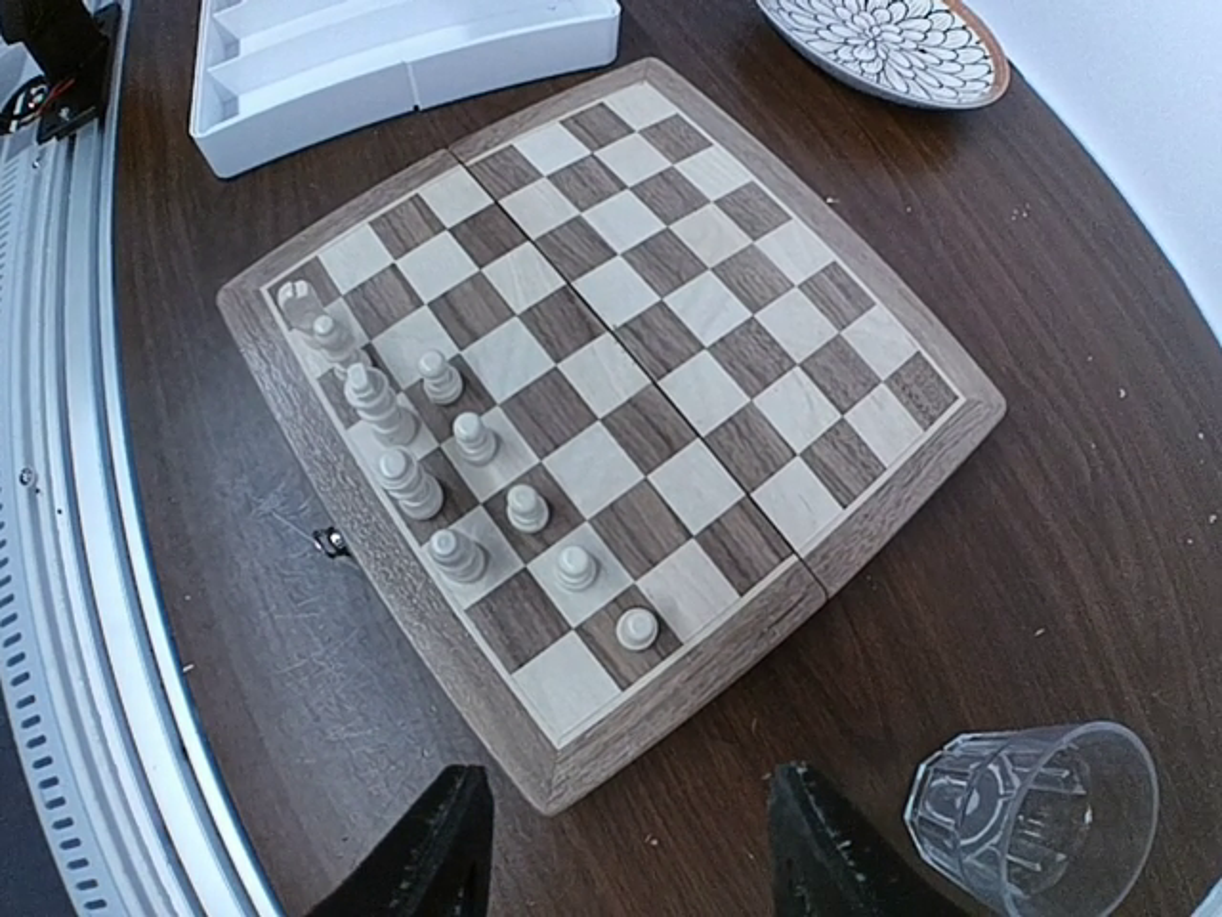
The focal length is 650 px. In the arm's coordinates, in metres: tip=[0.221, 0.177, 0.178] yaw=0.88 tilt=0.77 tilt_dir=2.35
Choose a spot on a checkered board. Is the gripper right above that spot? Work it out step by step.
Checkered board: at (690, 373)
Where the gripper would land: (596, 733)
Offset right in the image ≈ 0.040 m
Offset up in the image ≈ 0.146 m
Image right, in the arm's axes = (cos(yaw), sin(yaw)) = (cos(0.88), sin(0.88)) = (0.637, 0.771)
Image up, in the arm's axes = (-sin(yaw), cos(yaw)) = (-0.771, 0.637)
Move = offset right × image right + offset up × image up = 0.040 × (0.637, 0.771) + 0.146 × (-0.771, 0.637) = (-0.087, 0.124) m
Target = tip + move = (0.221, 0.177) + (-0.087, 0.124) = (0.134, 0.301) m
Length of the move = √((-0.087)² + 0.124²) = 0.151 m
Lined up (within 0.02 m)? 0.151 ≥ 0.02, so no
